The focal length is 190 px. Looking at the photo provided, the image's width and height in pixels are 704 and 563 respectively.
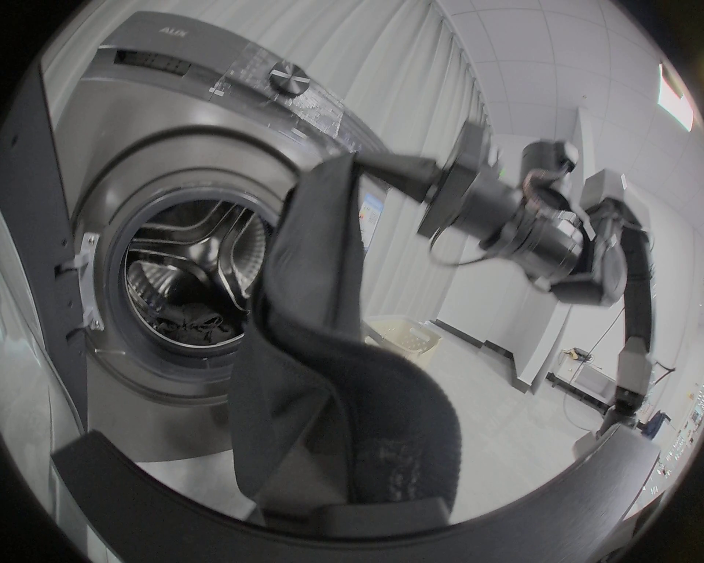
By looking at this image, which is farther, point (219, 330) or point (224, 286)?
point (224, 286)

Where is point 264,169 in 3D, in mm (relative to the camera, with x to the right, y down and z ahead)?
(-121, -156, 231)

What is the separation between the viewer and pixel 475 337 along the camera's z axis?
2.052 metres

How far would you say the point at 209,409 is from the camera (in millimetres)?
282

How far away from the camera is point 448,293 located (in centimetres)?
232.2

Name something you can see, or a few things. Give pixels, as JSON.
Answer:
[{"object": "cloth", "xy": [316, 308]}]

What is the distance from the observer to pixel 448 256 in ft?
6.288

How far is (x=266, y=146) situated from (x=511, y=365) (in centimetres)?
267.5

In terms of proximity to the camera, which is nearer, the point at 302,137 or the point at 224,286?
the point at 302,137

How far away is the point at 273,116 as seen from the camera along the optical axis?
196 mm

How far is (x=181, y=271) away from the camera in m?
0.403

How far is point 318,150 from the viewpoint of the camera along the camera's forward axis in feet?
0.857

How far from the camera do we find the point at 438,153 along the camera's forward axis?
1165 mm

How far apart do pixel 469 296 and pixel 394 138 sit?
202.4cm

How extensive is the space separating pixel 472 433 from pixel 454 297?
1850mm

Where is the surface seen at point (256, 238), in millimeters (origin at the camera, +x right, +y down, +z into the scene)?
(-293, -134, 550)

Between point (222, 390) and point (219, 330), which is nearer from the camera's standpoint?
point (222, 390)

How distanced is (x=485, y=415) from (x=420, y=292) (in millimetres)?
1156
